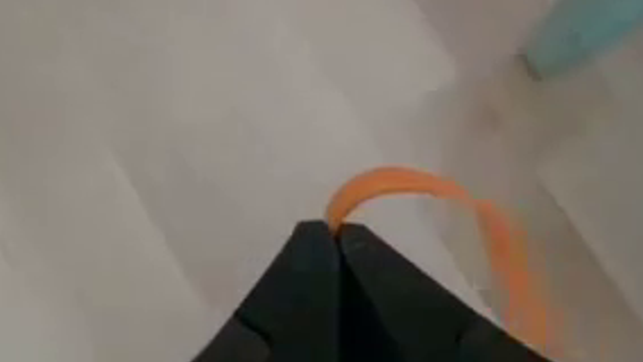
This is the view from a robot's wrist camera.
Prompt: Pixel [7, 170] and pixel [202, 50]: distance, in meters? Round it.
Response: about 0.10 m

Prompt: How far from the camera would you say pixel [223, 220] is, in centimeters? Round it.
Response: about 30 cm

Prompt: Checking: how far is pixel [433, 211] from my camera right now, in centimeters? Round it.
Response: about 30 cm

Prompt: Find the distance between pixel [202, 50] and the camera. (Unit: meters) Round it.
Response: about 0.31 m

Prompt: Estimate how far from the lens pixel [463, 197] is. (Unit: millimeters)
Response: about 303 mm

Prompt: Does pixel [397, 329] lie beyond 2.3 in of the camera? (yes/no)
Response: yes

